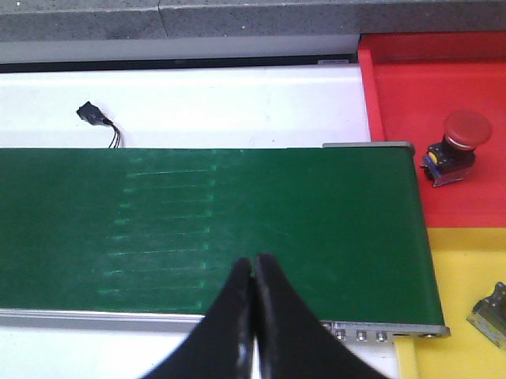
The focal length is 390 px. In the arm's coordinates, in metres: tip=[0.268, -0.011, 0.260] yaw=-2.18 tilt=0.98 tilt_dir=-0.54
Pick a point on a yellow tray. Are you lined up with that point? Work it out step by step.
Yellow tray: at (470, 254)
Where the gripper would land if lowered straight down: (287, 376)
Offset right in the picture ≈ 0.165 m
Offset up in the picture ≈ 0.098 m
Picture right, in the arm's axes = (cos(yaw), sin(yaw)) = (cos(-2.18), sin(-2.18)) = (-0.572, -0.820)
Picture up, in the arm's axes = (-sin(yaw), cos(yaw)) = (0.820, -0.572)
Move = offset right · picture right + offset up · picture up = 0.165 · (-0.572, -0.820) + 0.098 · (0.820, -0.572) = (-0.014, -0.191) m
New position = tip + move = (0.268, -0.011) + (-0.014, -0.191) = (0.254, -0.202) m
Distance to move = √((-0.014)² + (-0.191)²) = 0.192 m
Lined up (within 0.02 m)? 0.192 ≥ 0.02, so no
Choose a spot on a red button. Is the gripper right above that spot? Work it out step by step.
Red button: at (468, 129)
Where the gripper would land if lowered straight down: (287, 376)
Offset right in the picture ≈ 0.166 m
Offset up in the picture ≈ 0.176 m
Picture right, in the arm's axes = (cos(yaw), sin(yaw)) = (cos(-2.18), sin(-2.18)) = (-0.572, -0.820)
Picture up, in the arm's axes = (-sin(yaw), cos(yaw)) = (0.820, -0.572)
Move = offset right · picture right + offset up · picture up = 0.166 · (-0.572, -0.820) + 0.176 · (0.820, -0.572) = (0.049, -0.237) m
New position = tip + move = (0.268, -0.011) + (0.049, -0.237) = (0.317, -0.248) m
Distance to move = √(0.049² + (-0.237)²) = 0.242 m
Lined up (within 0.02 m)? 0.242 ≥ 0.02, so no
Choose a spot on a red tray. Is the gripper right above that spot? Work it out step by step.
Red tray: at (424, 76)
Where the gripper would land if lowered straight down: (287, 376)
Offset right in the picture ≈ 0.181 m
Offset up in the picture ≈ 0.313 m
Picture right, in the arm's axes = (cos(yaw), sin(yaw)) = (cos(-2.18), sin(-2.18)) = (-0.572, -0.820)
Picture up, in the arm's axes = (-sin(yaw), cos(yaw)) = (0.820, -0.572)
Move = offset right · picture right + offset up · picture up = 0.181 · (-0.572, -0.820) + 0.313 · (0.820, -0.572) = (0.153, -0.327) m
New position = tip + move = (0.268, -0.011) + (0.153, -0.327) = (0.421, -0.338) m
Distance to move = √(0.153² + (-0.327)²) = 0.361 m
Lined up (within 0.02 m)? 0.361 ≥ 0.02, so no
